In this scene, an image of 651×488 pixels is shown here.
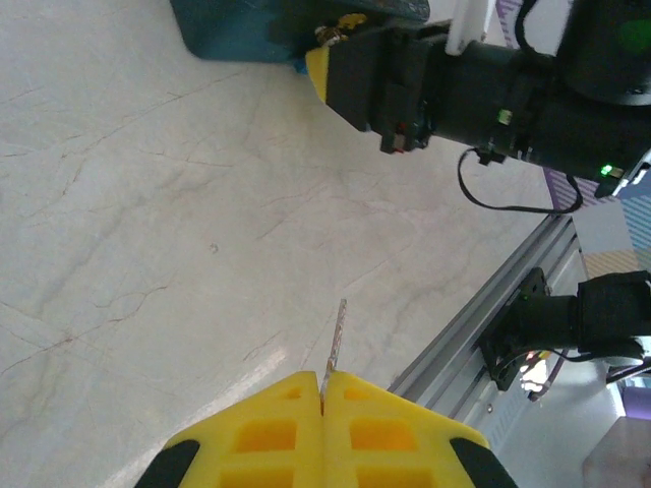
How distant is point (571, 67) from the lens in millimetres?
170

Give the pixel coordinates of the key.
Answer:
(336,333)

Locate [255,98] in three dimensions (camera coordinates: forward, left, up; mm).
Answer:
(278, 45, 103)

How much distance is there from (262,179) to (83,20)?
0.130 metres

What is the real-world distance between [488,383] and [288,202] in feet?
1.030

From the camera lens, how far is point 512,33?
0.662 m

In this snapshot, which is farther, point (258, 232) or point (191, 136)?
point (258, 232)

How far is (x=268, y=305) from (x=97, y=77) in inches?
6.37

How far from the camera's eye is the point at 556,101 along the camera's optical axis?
0.195 meters

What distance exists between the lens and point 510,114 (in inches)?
8.20

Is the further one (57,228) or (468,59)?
(468,59)

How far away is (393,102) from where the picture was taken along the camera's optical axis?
0.720 ft

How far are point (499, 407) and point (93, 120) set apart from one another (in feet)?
1.533

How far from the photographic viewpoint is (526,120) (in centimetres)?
20.7

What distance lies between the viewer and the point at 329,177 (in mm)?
314

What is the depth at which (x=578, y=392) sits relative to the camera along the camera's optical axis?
0.607 m

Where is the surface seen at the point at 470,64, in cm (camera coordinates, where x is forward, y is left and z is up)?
(21.4, -8.1, 9.8)

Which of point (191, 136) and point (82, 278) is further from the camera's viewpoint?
point (191, 136)

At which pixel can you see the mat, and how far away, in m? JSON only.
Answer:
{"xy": [229, 31], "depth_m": 0.229}
